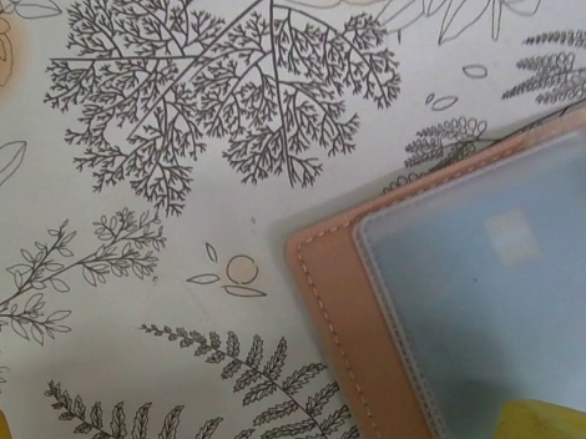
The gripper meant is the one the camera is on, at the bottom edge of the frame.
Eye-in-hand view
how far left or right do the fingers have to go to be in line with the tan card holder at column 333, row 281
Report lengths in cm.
1.9 centimetres to the right.

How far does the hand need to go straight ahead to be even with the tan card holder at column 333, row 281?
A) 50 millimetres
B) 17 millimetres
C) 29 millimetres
C) 29 millimetres

